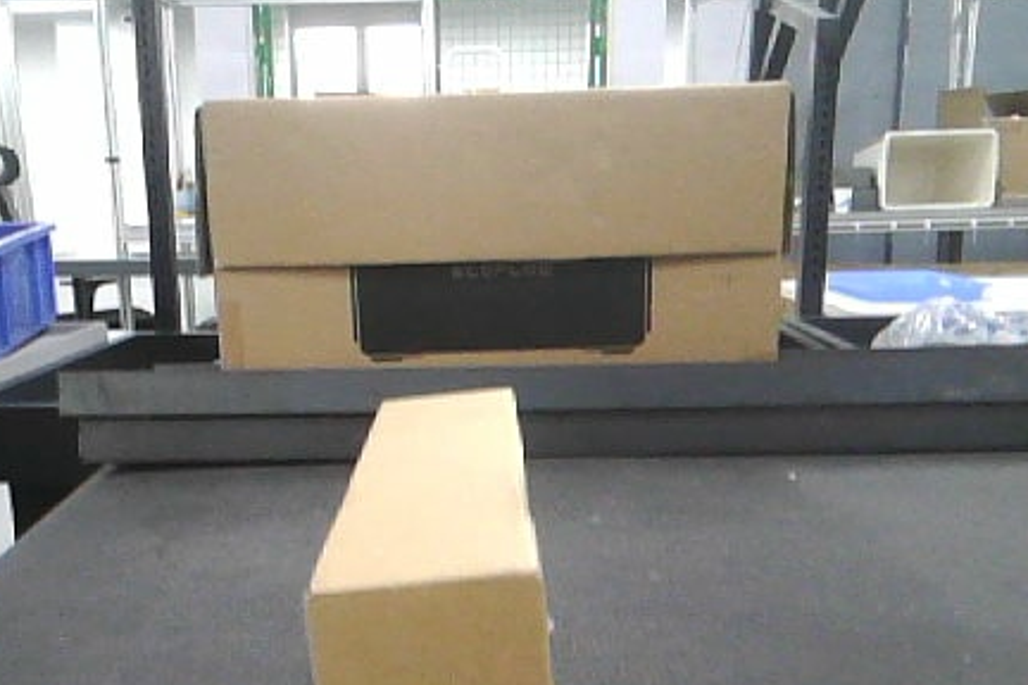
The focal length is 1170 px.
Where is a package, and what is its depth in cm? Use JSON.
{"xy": [603, 224], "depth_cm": 92.8}
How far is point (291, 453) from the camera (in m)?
0.95
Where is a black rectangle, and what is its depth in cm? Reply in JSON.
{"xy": [524, 305], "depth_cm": 94.9}
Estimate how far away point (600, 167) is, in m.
0.92
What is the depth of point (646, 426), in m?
0.94
